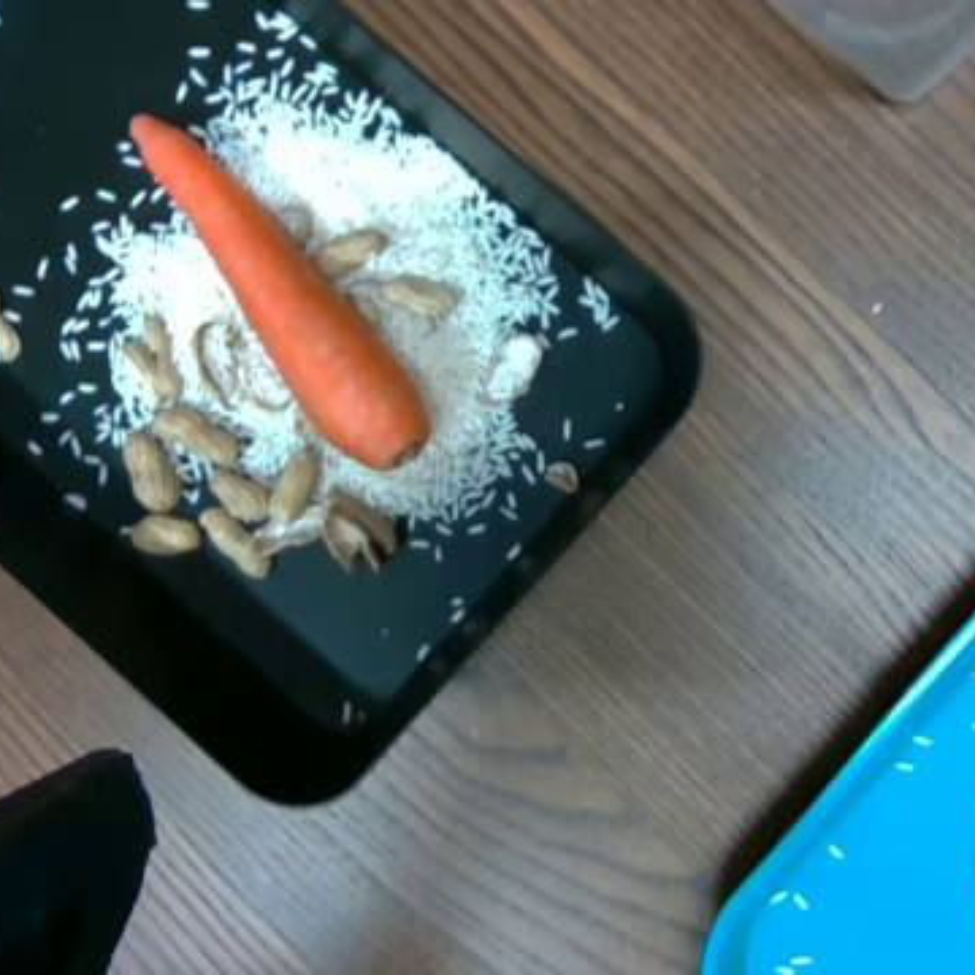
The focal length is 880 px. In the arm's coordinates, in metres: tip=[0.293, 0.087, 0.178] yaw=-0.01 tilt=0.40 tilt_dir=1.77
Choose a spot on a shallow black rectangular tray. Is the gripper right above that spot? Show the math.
Shallow black rectangular tray: at (434, 624)
Going straight down, the gripper lands at: (616, 563)
Offset right in the picture ≈ -0.058 m
Offset up in the picture ≈ -0.021 m
Picture right, in the arm's axes = (cos(yaw), sin(yaw)) = (cos(-0.01), sin(-0.01)) = (1.000, -0.010)
Picture up, in the arm's axes = (-sin(yaw), cos(yaw)) = (0.010, 1.000)
Move = offset right · picture right + offset up · picture up = -0.058 · (1.000, -0.010) + (-0.021) · (0.010, 1.000) = (-0.058, -0.020) m
Goal = tip + move = (0.293, 0.087) + (-0.058, -0.020) = (0.235, 0.067) m
Distance to move = √((-0.058)² + (-0.020)²) = 0.061 m
Lined up (within 0.02 m)? 0.061 ≥ 0.02, so no
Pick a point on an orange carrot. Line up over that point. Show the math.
Orange carrot: at (283, 283)
Going straight down, the gripper lands at: (616, 563)
Offset right in the picture ≈ -0.093 m
Offset up in the picture ≈ 0.081 m
Picture right, in the arm's axes = (cos(yaw), sin(yaw)) = (cos(-0.01), sin(-0.01)) = (1.000, -0.010)
Picture up, in the arm's axes = (-sin(yaw), cos(yaw)) = (0.010, 1.000)
Move = offset right · picture right + offset up · picture up = -0.093 · (1.000, -0.010) + 0.081 · (0.010, 1.000) = (-0.092, 0.082) m
Goal = tip + move = (0.293, 0.087) + (-0.092, 0.082) = (0.201, 0.169) m
Distance to move = √((-0.092)² + 0.082²) = 0.123 m
Lined up already (within 0.02 m)? 0.123 ≥ 0.02, so no
